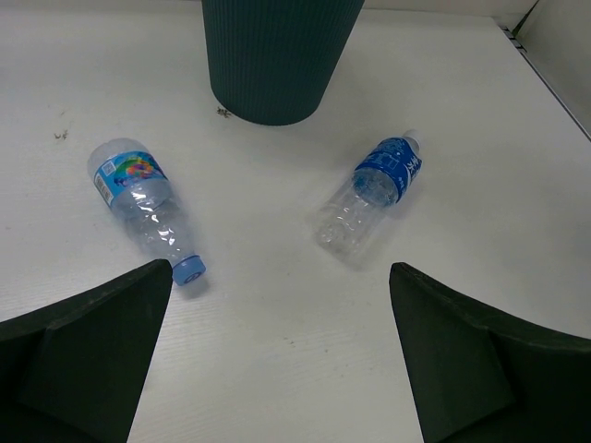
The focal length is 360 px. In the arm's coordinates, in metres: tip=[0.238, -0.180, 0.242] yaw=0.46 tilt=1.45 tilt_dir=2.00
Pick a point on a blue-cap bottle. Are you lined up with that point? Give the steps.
Blue-cap bottle: at (138, 198)
Going straight down, the gripper lands at: (234, 372)
Offset right in the picture ≈ -0.108 m
Offset up in the picture ≈ 0.143 m
Picture right, in the arm's axes = (cos(yaw), sin(yaw)) = (cos(0.46), sin(0.46)) = (0.896, 0.444)
Picture up, in the arm's axes = (-sin(yaw), cos(yaw)) = (-0.444, 0.896)
Move = offset right × picture right + offset up × picture up = -0.108 × (0.896, 0.444) + 0.143 × (-0.444, 0.896) = (-0.160, 0.080) m
Target = tip + move = (0.238, -0.180) + (-0.160, 0.080) = (0.078, -0.100) m
Length of the move = √((-0.160)² + 0.080²) = 0.179 m
Lined up (within 0.02 m)? 0.179 ≥ 0.02, so no
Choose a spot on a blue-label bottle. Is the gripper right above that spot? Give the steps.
Blue-label bottle: at (375, 190)
Going straight down, the gripper lands at: (234, 372)
Offset right in the picture ≈ 0.145 m
Offset up in the picture ≈ 0.200 m
Picture right, in the arm's axes = (cos(yaw), sin(yaw)) = (cos(0.46), sin(0.46)) = (0.896, 0.444)
Picture up, in the arm's axes = (-sin(yaw), cos(yaw)) = (-0.444, 0.896)
Move = offset right × picture right + offset up × picture up = 0.145 × (0.896, 0.444) + 0.200 × (-0.444, 0.896) = (0.041, 0.244) m
Target = tip + move = (0.238, -0.180) + (0.041, 0.244) = (0.279, 0.064) m
Length of the move = √(0.041² + 0.244²) = 0.247 m
Lined up (within 0.02 m)? 0.247 ≥ 0.02, so no
